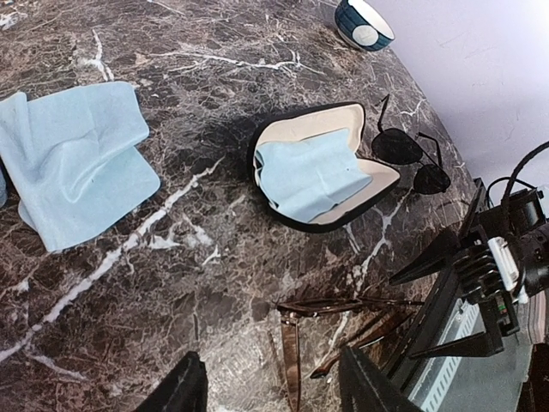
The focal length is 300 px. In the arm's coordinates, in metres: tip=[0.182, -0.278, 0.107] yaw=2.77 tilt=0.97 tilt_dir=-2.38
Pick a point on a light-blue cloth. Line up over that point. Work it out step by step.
Light-blue cloth: pixel (79, 173)
Going straight down, the gripper lands at: (192, 347)
Offset right in the image ≈ -0.087 m
Offset up in the image ≈ 0.096 m
Image right, in the arm's axes = (cos(yaw), sin(yaw)) = (cos(2.77), sin(2.77)) = (-0.932, 0.363)
Image up, in the arm's axes = (-sin(yaw), cos(yaw)) = (-0.363, -0.932)
Move = offset right × image right + offset up × image up = -0.087 × (-0.932, 0.363) + 0.096 × (-0.363, -0.932) = (0.046, -0.121) m
New position = tip + move = (0.182, -0.278) + (0.046, -0.121) = (0.228, -0.399) m
Distance to move = √(0.046² + (-0.121)²) = 0.129 m
Already lined up (within 0.02 m)? 0.129 ≥ 0.02, so no
